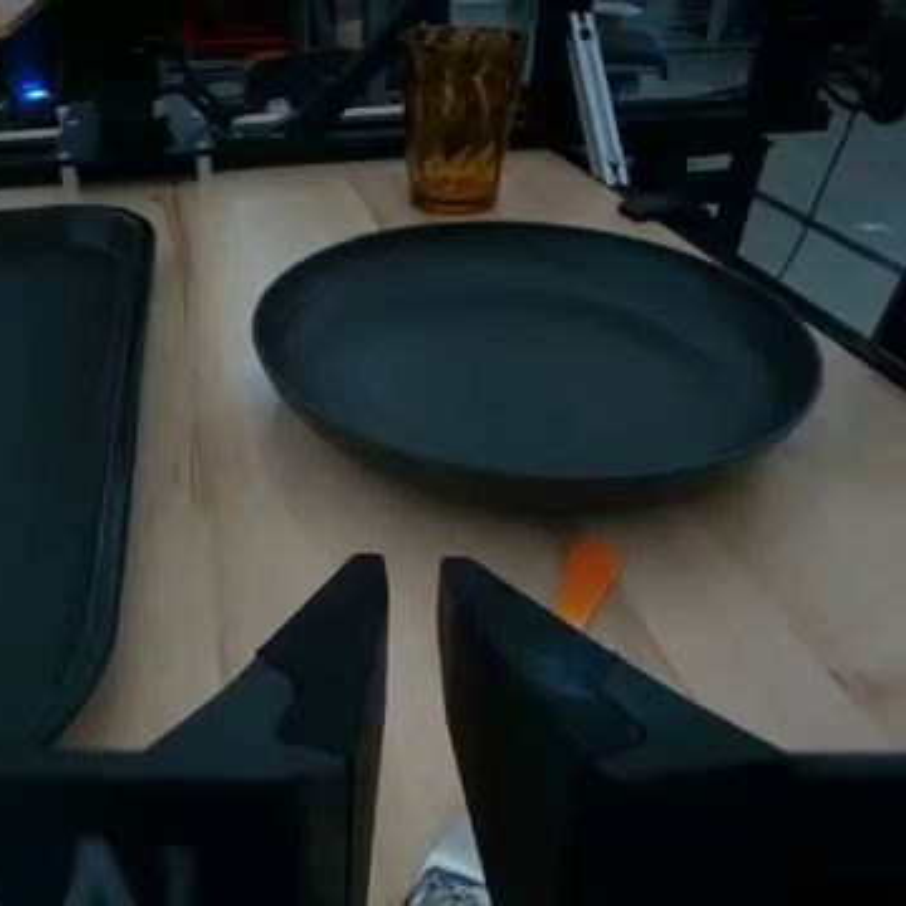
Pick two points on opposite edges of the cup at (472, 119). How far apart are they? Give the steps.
Real size ≈ 7.7 cm
Edges: (406, 119), (512, 119)
Size in the image = 512 - 406 = 106 px
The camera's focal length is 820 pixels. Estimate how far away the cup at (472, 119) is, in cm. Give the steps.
Distance = focal length × real size / size in the image = 820 × 7.7 / 106 = 59.6 cm
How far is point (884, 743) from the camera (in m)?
0.241
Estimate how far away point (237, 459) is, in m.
0.357
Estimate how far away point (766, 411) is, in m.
0.362
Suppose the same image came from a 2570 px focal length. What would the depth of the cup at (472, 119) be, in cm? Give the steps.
Distance = focal length × real size / size in the image = 2570 × 7.7 / 106 = 186.7 cm
